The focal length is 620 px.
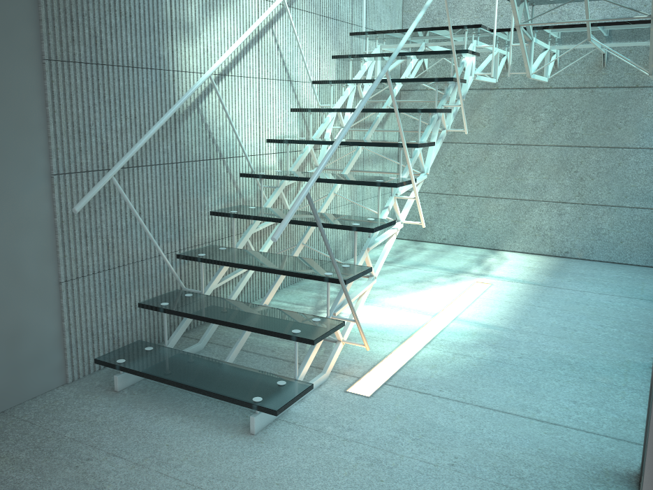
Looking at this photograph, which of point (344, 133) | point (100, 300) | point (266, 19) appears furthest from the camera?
point (266, 19)

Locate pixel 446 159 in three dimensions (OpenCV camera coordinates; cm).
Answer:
(94, -67, 486)

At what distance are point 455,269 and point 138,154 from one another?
2386 mm

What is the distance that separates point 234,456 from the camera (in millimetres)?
1909

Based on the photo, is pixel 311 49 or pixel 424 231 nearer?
pixel 311 49

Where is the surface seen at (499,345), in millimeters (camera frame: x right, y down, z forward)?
(787, 457, 2838)

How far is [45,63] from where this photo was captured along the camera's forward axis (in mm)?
2139

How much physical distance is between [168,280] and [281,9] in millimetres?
1618

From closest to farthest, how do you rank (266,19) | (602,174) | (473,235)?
(266,19)
(602,174)
(473,235)

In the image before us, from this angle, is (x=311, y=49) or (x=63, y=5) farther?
(x=311, y=49)

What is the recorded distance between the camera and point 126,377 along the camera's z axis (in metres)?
2.35

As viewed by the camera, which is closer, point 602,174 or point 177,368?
point 177,368

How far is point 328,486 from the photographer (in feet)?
5.79

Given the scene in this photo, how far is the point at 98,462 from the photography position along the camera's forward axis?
1.87m

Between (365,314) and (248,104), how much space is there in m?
1.25

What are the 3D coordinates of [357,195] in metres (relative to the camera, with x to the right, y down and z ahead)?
(0.22, -0.36, 4.45)

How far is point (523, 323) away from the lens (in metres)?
3.13

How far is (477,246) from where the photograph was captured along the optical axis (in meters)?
4.86

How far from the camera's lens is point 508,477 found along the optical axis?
5.97 ft

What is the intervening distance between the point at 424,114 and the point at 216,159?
2334 millimetres

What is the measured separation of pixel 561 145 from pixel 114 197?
3239mm

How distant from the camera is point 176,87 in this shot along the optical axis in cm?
272

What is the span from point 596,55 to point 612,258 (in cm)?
141
